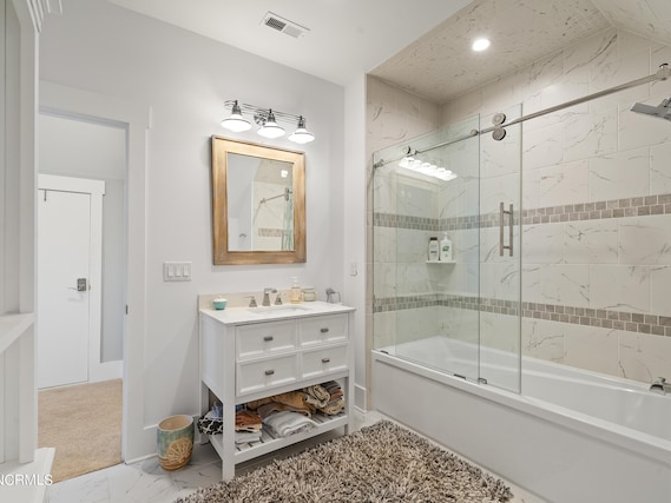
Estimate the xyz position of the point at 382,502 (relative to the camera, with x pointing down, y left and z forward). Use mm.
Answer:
(1180, -218, 1624)

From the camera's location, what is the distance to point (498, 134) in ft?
6.94

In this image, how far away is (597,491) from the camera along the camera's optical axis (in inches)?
59.4

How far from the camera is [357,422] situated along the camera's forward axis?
246 centimetres

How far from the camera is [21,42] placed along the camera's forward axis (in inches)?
31.0

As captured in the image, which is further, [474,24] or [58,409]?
[58,409]

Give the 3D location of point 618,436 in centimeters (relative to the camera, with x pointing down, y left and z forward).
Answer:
(76, -116, 145)

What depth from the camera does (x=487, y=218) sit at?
2196mm

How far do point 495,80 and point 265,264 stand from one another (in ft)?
7.63

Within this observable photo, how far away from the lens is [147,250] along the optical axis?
6.54 ft

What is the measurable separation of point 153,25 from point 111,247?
2122 millimetres

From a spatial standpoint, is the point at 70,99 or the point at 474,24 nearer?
the point at 70,99

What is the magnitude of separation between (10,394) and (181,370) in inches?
56.1

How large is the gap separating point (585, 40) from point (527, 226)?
4.03ft

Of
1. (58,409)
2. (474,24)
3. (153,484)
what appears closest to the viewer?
(153,484)

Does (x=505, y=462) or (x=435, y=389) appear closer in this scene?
(x=505, y=462)

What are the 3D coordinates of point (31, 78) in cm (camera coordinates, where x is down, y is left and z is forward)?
(-41, 72, 79)

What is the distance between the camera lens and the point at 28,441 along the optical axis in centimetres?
77

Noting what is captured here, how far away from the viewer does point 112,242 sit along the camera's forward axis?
3284 mm

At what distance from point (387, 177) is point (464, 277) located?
0.94 metres

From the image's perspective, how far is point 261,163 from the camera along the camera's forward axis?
244 centimetres

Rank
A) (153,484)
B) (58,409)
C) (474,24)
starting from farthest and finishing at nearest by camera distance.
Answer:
1. (58,409)
2. (474,24)
3. (153,484)

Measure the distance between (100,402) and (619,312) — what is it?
373 cm
